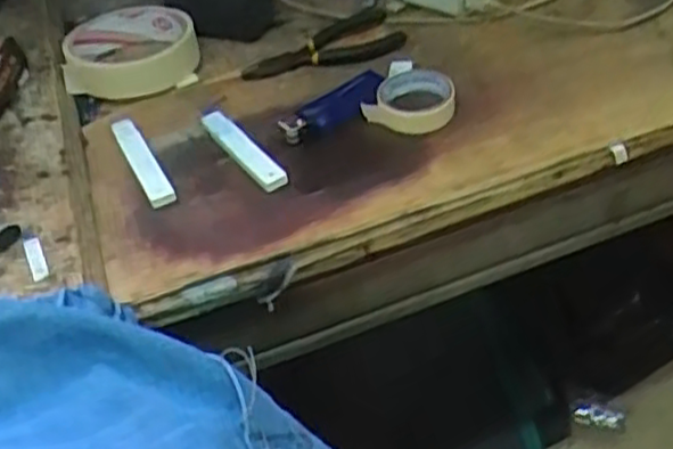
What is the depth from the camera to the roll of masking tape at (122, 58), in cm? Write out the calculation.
Edges: (62, 66), (197, 39)
Actual size across the view ≈ 10.1 cm
Apparent size = sqrt((197 - 62)^2 + (66 - 39)^2) = 138 px
Focal length ≈ 800 px
Depth = focal length * actual size / apparent size = 800 * 10.1 / 138 = 58.6 cm
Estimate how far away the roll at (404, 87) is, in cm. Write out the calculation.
Edges: (360, 104), (455, 104)
Actual size across the view ≈ 6.2 cm
Apparent size = 455 - 360 = 95 px
Depth = focal length * actual size / apparent size = 800 * 6.2 / 95 = 52.2 cm
